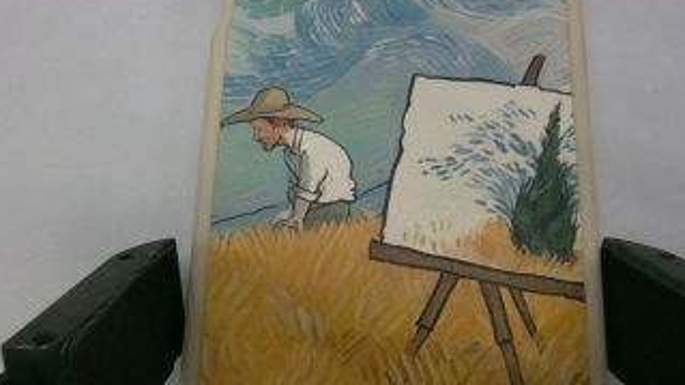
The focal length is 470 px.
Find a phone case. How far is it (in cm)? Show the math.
Location: (394, 134)
Edges: (194, 230), (598, 230)
Size in pixels = 598 - 194 = 404 px
Physical size ~ 7.8 cm
Distance = focal length * physical size / size in pixels = 470 * 7.8 / 404 = 9.1 cm
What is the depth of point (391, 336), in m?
0.088
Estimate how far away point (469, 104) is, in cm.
9.7
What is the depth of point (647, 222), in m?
0.104
